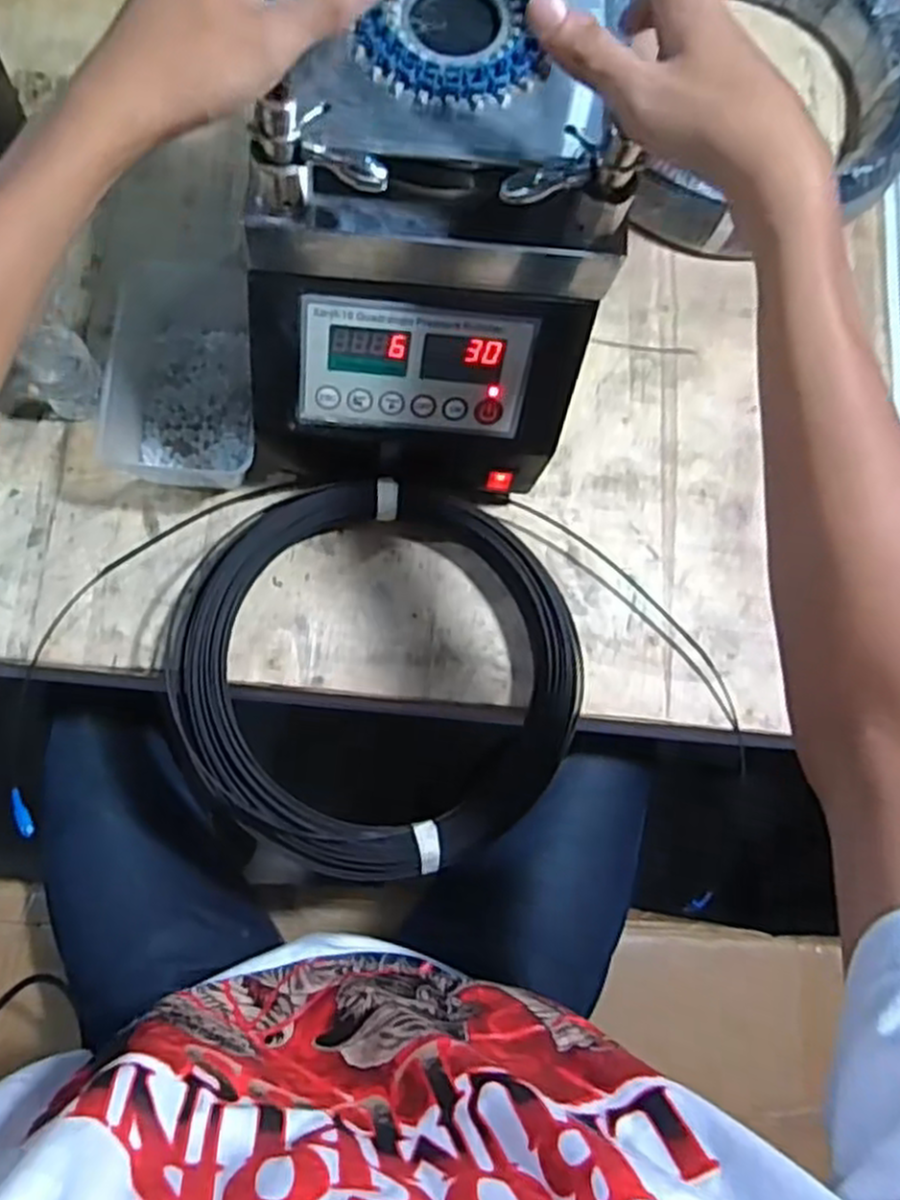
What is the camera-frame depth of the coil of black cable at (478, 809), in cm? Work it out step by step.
Edge pixels: (164, 682), (583, 682)
Actual size across the line of sight ≈ 32.3 cm
Size in pixels = 583 − 164 = 419 px
Focal length ≈ 770 px
Depth = focal length × actual size / size in pixels = 770 × 32.3 / 419 = 59.4 cm
